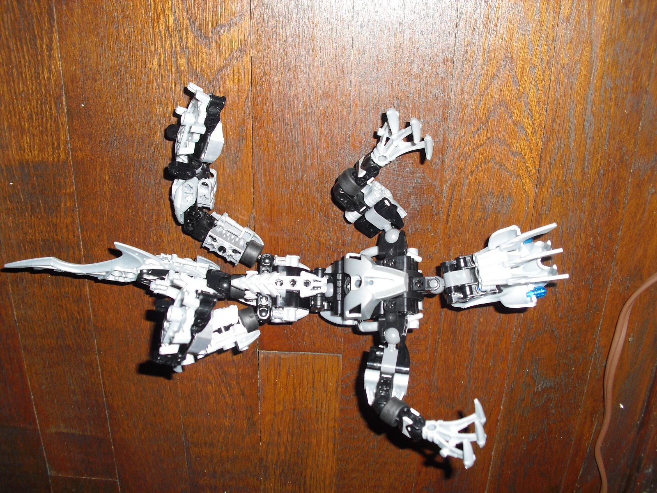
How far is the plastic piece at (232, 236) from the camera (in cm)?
39.9
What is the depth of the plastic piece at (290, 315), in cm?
39.9
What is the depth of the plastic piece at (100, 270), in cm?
40.9
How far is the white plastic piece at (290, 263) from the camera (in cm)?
40.8
